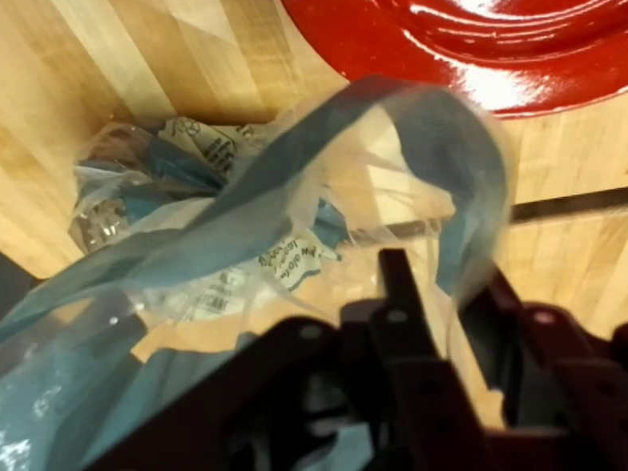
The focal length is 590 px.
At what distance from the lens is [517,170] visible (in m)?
0.417

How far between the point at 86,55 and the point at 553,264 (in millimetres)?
427

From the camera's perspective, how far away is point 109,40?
315 millimetres

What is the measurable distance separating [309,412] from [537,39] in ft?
0.859

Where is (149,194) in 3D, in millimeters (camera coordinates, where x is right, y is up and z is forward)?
(-90, 23, 323)

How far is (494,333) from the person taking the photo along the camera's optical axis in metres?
0.139

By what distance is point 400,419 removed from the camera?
0.289 ft

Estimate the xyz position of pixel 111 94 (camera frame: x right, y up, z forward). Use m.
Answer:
(-0.119, 0.083, 0.349)

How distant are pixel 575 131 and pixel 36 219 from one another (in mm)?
397

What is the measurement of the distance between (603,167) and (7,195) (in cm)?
43.1

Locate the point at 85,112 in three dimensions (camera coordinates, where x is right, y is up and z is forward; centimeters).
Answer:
(-13.9, 7.5, 36.1)

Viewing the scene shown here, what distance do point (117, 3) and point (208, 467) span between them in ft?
0.892

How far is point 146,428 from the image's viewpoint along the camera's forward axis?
0.093 m

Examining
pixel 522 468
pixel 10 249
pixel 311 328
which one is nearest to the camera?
pixel 522 468

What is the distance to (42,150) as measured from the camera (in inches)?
15.38

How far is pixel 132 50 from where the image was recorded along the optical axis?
322 millimetres

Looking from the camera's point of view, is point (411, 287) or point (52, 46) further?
point (52, 46)

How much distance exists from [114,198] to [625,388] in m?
0.280

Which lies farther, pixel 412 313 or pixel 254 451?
pixel 412 313

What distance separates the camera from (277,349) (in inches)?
4.43

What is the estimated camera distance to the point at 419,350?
0.373 feet

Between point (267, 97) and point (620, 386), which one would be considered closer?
point (620, 386)

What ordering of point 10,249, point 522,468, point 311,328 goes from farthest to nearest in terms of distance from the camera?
point 10,249 → point 311,328 → point 522,468
